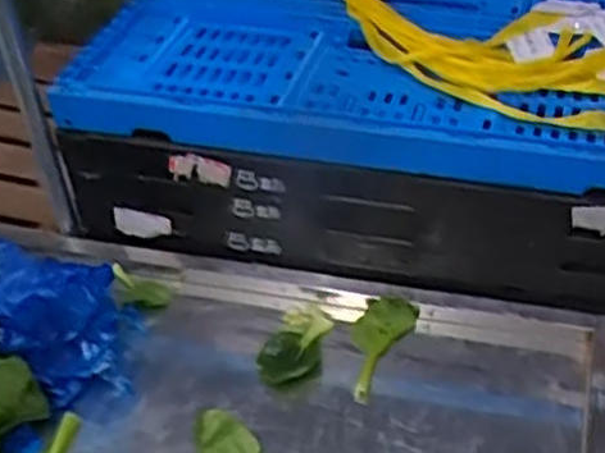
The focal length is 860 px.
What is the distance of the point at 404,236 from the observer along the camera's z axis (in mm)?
740

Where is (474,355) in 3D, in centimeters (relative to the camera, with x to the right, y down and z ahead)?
(15.4, 11.5, 76.1)

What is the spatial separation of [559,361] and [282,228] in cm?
27.0

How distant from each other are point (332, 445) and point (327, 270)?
17.3cm

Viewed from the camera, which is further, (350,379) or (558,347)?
(350,379)

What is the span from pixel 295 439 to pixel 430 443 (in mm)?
106

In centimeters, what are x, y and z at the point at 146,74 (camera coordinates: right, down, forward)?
(-13.8, -13.6, 77.9)

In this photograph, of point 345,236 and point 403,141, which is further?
point 345,236

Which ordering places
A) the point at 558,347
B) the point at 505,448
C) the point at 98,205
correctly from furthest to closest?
the point at 98,205, the point at 558,347, the point at 505,448

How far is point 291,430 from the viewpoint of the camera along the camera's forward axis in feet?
2.277

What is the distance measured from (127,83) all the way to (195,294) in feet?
0.664

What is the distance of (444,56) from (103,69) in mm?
303

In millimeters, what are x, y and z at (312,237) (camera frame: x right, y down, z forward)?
(9, 10, 773)

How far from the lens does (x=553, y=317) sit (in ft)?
2.361

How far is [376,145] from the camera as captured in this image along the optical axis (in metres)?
0.684

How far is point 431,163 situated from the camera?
67.8 centimetres

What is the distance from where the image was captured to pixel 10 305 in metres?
0.691

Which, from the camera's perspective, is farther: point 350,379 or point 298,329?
point 350,379

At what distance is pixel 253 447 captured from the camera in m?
0.683

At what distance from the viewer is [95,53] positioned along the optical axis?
79.6 centimetres

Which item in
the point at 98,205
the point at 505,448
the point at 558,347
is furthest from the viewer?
the point at 98,205

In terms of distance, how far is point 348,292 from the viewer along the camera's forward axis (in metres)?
0.781

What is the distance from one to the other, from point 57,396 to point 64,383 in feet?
0.037
